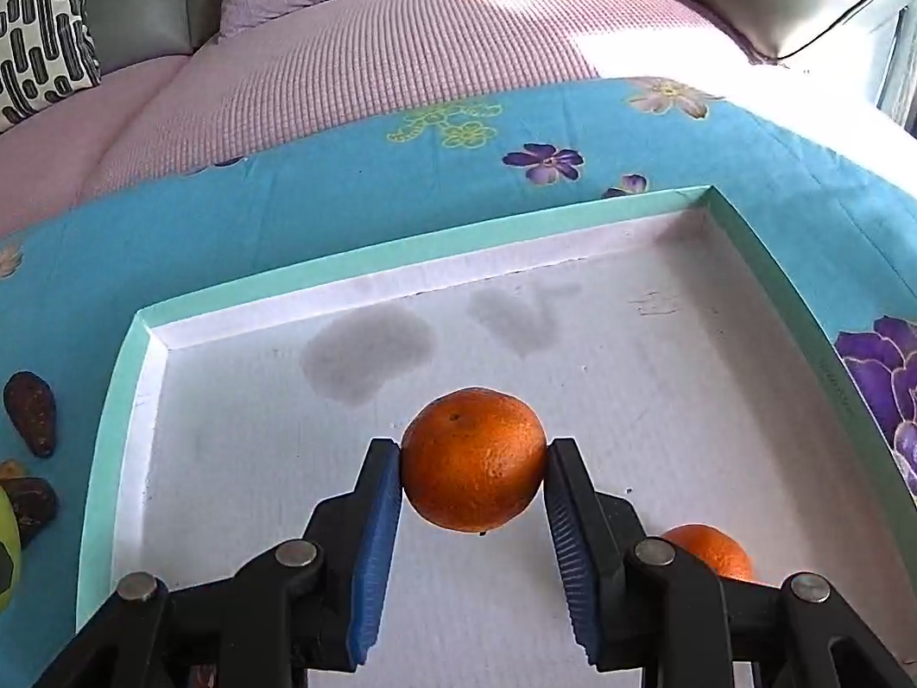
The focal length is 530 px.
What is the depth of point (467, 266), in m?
0.242
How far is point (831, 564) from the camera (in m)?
0.141
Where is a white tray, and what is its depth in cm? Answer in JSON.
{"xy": [640, 334], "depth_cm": 21.7}
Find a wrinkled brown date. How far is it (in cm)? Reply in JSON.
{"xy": [30, 404], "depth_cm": 21.7}
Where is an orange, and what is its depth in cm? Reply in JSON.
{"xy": [477, 447], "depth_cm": 11.2}
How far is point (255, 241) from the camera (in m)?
0.300
